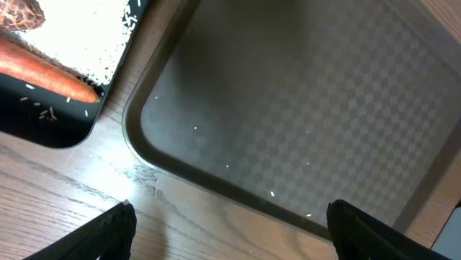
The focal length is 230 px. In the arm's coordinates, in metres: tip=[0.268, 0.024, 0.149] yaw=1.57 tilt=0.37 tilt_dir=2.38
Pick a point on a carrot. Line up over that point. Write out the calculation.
Carrot: at (23, 66)
Spot straight below the gripper: (192, 135)
Offset right in the picture ≈ -0.131 m
Offset up in the picture ≈ 0.065 m
Picture right, in the arm's axes = (cos(yaw), sin(yaw)) = (cos(1.57), sin(1.57)) = (0.001, 1.000)
Picture up, in the arm's axes = (-sin(yaw), cos(yaw)) = (-1.000, 0.001)
Move = offset right × picture right + offset up × picture up = -0.131 × (0.001, 1.000) + 0.065 × (-1.000, 0.001) = (-0.065, -0.131) m
Goal = tip + move = (0.268, 0.024) + (-0.065, -0.131) = (0.203, -0.107) m
Distance to move = √((-0.065)² + (-0.131)²) = 0.146 m
Already lined up (within 0.02 m)? 0.146 ≥ 0.02, so no
